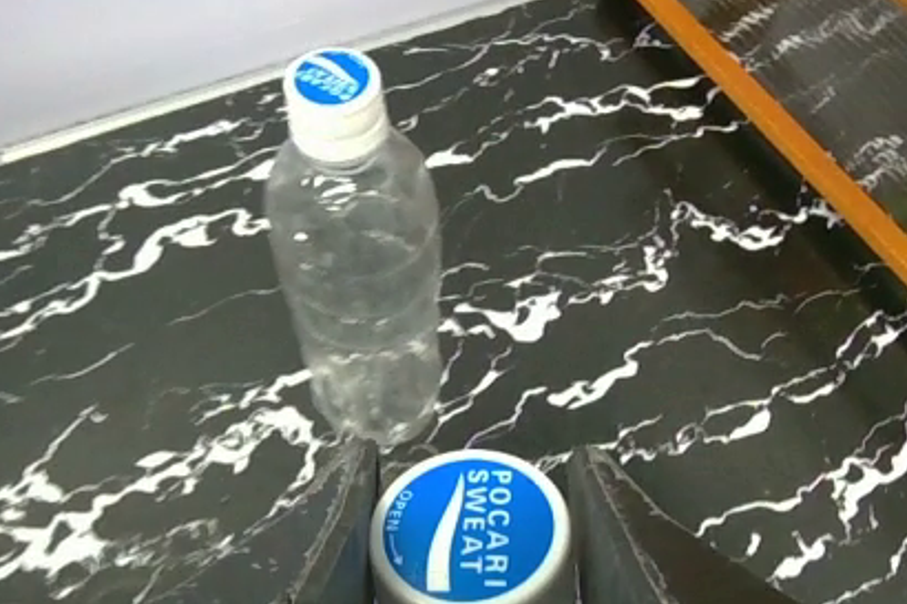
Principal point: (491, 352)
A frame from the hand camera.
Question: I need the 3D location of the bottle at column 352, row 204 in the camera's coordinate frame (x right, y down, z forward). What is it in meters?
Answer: -0.047, -0.050, 0.293

